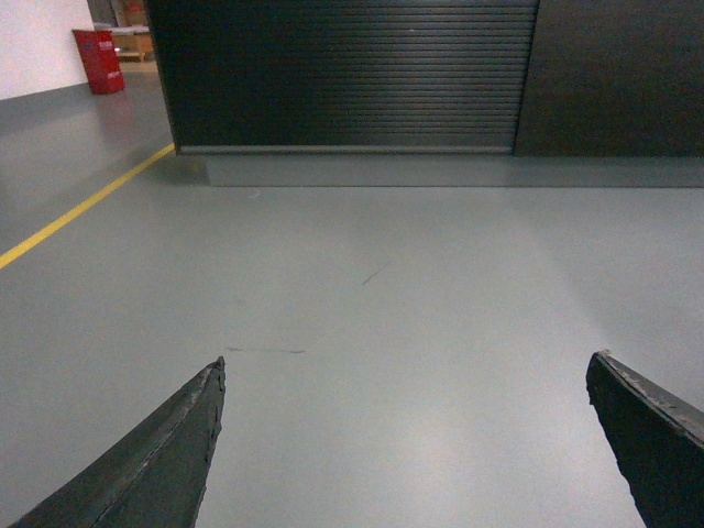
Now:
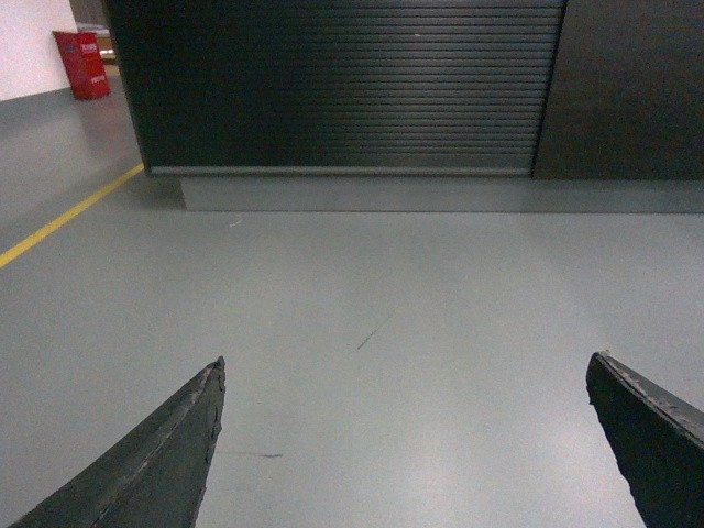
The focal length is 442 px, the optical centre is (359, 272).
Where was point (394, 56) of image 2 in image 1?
[392, 48]
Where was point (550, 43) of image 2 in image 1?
[526, 36]
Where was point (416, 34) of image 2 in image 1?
[408, 29]
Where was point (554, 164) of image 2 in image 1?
[532, 142]
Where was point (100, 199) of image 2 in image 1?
[131, 178]
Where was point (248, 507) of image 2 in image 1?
[281, 385]
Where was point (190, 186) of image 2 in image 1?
[214, 164]
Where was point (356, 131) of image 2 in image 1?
[360, 114]
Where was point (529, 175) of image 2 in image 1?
[511, 152]
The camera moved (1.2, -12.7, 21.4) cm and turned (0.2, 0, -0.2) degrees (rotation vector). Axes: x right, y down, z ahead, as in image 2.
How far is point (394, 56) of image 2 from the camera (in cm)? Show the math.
In image 1: (392, 48)
Lens distortion: small
Corrected for the turn = (392, 48) rotated by (-0.2, 0, 0.2) degrees = (393, 50)
Disparity in y = 50 − 56 = -6 px, too small to triangulate
Estimated depth ≈ 129.4 cm
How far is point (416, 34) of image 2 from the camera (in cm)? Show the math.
In image 1: (408, 29)
Lens distortion: small
Corrected for the turn = (408, 29) rotated by (-0.2, 0, 0.2) degrees = (409, 31)
Disparity in x = 409 − 416 = -7 px, too small to triangulate
Estimated depth ≈ 126.4 cm
